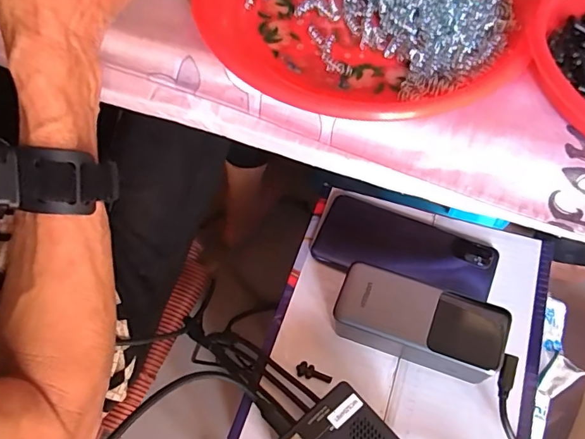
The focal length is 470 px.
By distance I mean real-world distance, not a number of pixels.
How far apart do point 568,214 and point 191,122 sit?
10.23 inches

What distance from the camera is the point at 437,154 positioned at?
0.30 meters

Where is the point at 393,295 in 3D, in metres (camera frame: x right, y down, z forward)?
(0.079, 0.060, 0.355)

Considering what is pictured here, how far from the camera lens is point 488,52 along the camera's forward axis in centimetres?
31.2

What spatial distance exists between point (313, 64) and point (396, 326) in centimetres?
19.4

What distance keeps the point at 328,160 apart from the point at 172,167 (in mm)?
169

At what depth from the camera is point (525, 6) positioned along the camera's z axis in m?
0.33

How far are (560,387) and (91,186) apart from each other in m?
0.53

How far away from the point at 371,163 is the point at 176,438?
53.7cm

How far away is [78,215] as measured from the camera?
287mm

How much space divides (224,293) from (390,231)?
259 millimetres

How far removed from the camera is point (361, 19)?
0.35 metres

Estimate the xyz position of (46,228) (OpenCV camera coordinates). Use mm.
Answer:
(-138, 7, 282)

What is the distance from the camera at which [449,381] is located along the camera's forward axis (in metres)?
0.36

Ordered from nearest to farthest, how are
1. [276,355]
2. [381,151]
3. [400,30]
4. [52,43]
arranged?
[52,43] < [381,151] < [400,30] < [276,355]

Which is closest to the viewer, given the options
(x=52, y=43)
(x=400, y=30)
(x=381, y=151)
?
(x=52, y=43)

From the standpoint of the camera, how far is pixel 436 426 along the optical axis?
34.6 cm

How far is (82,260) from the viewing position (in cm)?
29.1

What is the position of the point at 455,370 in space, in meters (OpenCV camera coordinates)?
(0.128, 0.119, 0.344)

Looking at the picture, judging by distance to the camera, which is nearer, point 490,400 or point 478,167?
point 478,167

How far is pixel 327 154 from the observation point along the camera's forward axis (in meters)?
0.32

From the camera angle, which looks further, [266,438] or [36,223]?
[266,438]
